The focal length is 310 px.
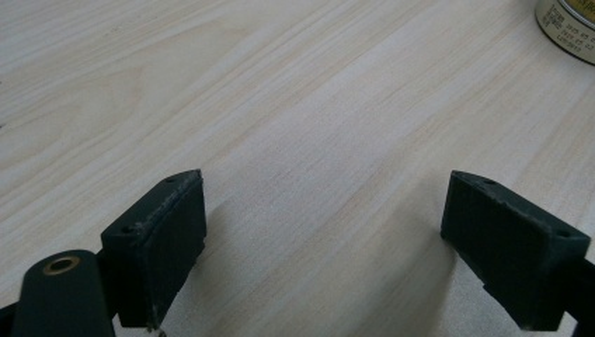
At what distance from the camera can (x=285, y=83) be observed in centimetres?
13.7

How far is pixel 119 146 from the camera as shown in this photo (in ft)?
0.399

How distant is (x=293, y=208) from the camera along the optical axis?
4.31 inches

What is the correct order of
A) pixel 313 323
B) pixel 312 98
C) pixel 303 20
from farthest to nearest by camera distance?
pixel 303 20 > pixel 312 98 > pixel 313 323

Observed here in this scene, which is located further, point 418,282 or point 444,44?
point 444,44

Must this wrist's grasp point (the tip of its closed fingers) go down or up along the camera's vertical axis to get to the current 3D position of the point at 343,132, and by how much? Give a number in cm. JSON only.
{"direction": "up", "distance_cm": 2.2}

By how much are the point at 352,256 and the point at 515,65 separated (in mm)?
123

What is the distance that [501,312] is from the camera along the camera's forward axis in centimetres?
9.4

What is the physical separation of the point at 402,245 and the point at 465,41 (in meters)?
0.112

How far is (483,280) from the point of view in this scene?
7.7 centimetres

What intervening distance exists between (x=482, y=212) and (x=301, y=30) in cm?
12.2

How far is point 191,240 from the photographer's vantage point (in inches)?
3.21

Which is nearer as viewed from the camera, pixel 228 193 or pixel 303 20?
pixel 228 193

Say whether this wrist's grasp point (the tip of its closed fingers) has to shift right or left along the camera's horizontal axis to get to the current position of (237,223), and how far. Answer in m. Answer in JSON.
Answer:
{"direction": "left", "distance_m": 0.031}

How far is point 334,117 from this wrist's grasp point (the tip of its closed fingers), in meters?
0.033

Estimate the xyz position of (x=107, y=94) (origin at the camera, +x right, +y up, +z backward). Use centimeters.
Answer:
(-8.5, 3.3, -13.4)

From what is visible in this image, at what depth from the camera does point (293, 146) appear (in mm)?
122

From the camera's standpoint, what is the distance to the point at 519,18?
159 millimetres

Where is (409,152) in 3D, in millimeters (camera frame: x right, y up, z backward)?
(44, 7, -121)

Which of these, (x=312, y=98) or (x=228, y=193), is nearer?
(x=228, y=193)

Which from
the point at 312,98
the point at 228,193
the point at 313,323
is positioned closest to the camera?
the point at 313,323

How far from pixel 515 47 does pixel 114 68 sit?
0.195 metres

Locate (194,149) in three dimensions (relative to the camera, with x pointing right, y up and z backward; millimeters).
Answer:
(-41, 8, -121)

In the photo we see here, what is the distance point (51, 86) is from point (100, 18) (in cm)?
4.8

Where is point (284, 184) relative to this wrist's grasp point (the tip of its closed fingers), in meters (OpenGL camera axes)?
(-0.015, 0.002, -0.001)

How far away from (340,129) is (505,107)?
0.074 metres

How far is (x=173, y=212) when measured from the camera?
0.072 m
